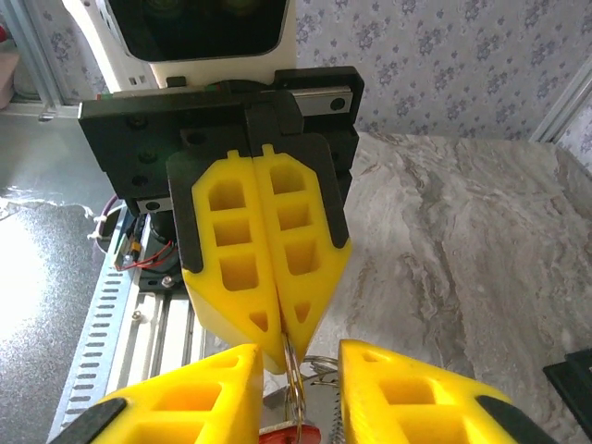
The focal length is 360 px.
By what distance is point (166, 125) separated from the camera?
0.397 ft

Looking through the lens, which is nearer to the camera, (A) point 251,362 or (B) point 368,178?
(A) point 251,362

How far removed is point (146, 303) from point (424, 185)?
473mm

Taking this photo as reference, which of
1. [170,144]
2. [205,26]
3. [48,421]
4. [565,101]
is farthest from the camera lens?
[565,101]

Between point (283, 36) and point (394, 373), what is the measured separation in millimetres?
107

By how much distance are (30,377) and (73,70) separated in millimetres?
517

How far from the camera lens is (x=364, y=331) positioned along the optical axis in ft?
1.406

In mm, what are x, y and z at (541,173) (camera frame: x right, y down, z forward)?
(475, -95, 695)

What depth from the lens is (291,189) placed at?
0.120 m

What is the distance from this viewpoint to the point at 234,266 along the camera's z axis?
0.106 meters

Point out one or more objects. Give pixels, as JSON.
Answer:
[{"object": "keyring", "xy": [292, 384]}]

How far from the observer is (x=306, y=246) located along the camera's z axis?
0.110 meters

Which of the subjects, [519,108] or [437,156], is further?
[519,108]

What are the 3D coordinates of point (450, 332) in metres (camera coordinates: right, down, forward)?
(0.189, 0.135, 0.441)

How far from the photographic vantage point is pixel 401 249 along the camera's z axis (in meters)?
0.521

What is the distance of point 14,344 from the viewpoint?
0.373m

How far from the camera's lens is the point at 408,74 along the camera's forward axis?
0.694 m

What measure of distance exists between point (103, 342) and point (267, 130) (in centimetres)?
36.8
